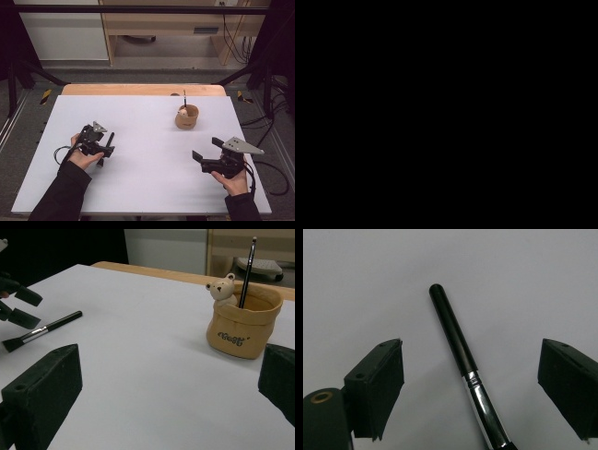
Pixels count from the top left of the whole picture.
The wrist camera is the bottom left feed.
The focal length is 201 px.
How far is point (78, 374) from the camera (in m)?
0.09
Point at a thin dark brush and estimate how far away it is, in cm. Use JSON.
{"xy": [247, 272], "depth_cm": 26.2}
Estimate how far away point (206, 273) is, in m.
1.53
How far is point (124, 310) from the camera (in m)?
0.41
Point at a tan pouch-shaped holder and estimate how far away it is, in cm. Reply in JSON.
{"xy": [243, 323], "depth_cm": 23.3}
